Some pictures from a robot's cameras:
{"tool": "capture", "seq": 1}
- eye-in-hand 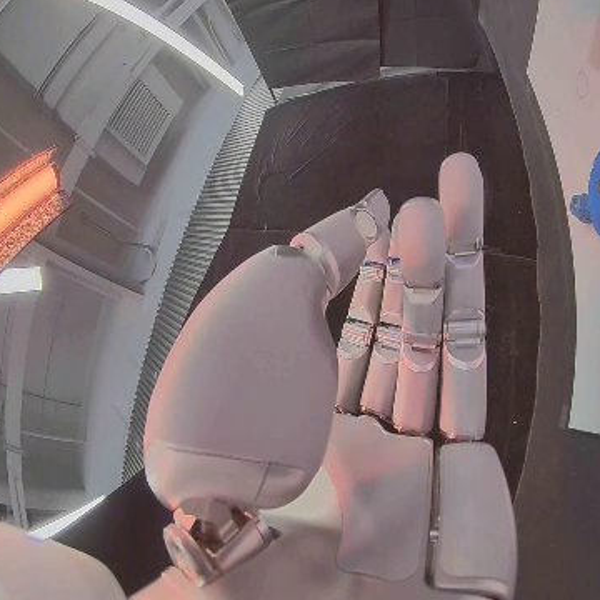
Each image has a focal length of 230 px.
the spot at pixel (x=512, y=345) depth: 58 cm
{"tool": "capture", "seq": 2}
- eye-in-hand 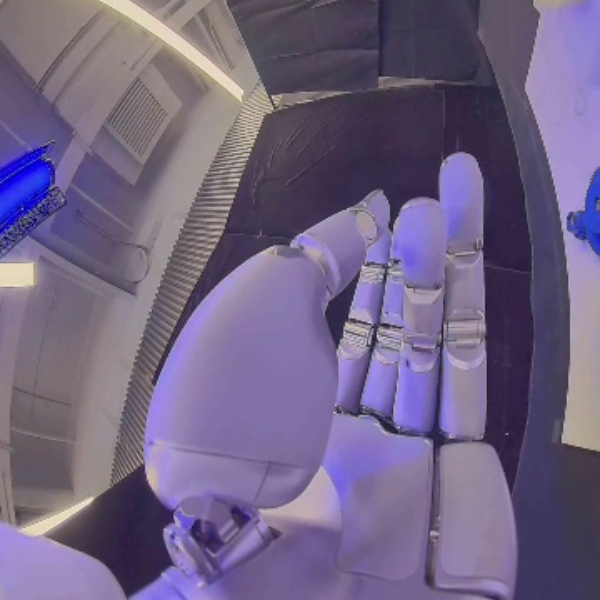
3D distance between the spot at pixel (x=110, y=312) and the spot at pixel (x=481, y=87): 278 cm
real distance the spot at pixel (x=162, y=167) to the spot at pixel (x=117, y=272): 87 cm
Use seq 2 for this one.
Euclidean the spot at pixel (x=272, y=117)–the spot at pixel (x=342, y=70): 73 cm
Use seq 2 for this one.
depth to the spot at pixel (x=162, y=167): 177 cm
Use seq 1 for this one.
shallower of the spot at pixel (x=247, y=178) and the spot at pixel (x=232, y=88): The spot at pixel (x=247, y=178)
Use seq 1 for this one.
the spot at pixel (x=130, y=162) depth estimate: 160 cm
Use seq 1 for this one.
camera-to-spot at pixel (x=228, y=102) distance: 191 cm
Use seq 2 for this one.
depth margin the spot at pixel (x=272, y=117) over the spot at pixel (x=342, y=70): 56 cm
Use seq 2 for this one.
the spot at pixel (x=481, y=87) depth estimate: 81 cm
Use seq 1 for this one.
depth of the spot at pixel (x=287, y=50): 97 cm
